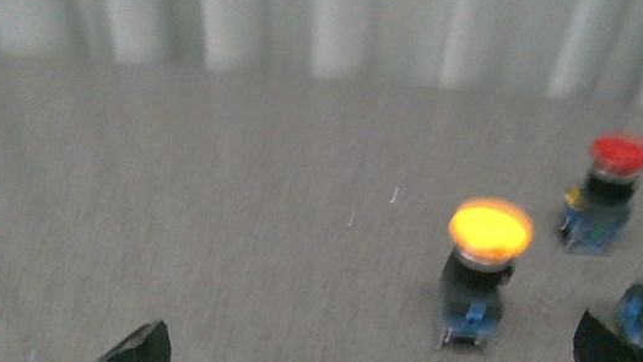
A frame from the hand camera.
Q1. If you number the objects in this photo along a horizontal line so that the red-capped button seen at x=622, y=154 gets a larger number than the yellow cap seen at x=492, y=231, do you start counting from the left or right?
(A) right
(B) left
A1. B

Q2. If paint floods the photo upward from the bottom, does the yellow cap seen at x=492, y=231 stay clear of it longer than the red-capped button seen at x=622, y=154?
(A) yes
(B) no
A2. B

Q3. If a wipe transition reveals the image starting from the right edge, is the gripper revealed after or before the yellow cap seen at x=492, y=231?
(A) after
(B) before
A3. A

Q4. If the red-capped button seen at x=622, y=154 were moved to the opposite side of the gripper, would it then be to the left of the gripper from the camera's view?
(A) no
(B) yes
A4. B

